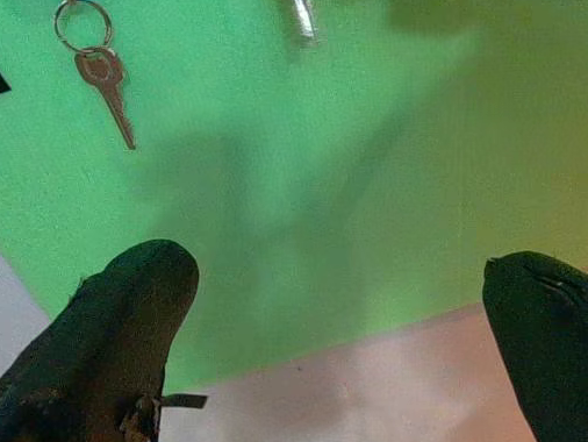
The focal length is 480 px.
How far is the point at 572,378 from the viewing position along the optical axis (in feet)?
0.230

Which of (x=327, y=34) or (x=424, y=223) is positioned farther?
(x=424, y=223)

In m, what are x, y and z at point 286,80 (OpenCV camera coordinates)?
(-0.004, -0.068, 0.234)

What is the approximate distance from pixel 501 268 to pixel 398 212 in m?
0.202

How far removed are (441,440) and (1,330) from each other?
1.352 feet

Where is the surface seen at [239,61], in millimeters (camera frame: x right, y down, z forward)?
(-25, -75, 225)

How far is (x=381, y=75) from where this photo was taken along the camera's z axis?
0.240 m

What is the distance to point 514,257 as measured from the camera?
9.3 cm

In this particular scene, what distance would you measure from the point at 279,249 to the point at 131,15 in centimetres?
15.1

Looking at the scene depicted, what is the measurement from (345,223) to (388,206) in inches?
1.11

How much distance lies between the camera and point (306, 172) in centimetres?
26.6

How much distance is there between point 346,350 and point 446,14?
0.243 m

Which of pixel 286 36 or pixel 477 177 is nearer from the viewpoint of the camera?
pixel 286 36

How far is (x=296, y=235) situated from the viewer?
29.0 centimetres

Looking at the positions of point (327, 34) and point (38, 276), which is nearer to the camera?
point (327, 34)

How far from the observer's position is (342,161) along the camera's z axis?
10.47 inches

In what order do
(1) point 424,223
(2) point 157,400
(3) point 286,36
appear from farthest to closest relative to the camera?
1. (1) point 424,223
2. (3) point 286,36
3. (2) point 157,400

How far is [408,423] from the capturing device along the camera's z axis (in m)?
0.448

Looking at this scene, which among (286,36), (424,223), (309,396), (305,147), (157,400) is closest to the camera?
(157,400)

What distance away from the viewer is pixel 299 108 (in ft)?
0.798

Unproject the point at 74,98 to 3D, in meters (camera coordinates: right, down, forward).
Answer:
(-0.100, -0.056, 0.218)

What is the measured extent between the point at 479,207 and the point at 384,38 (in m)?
0.133

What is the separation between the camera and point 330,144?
25.9 cm
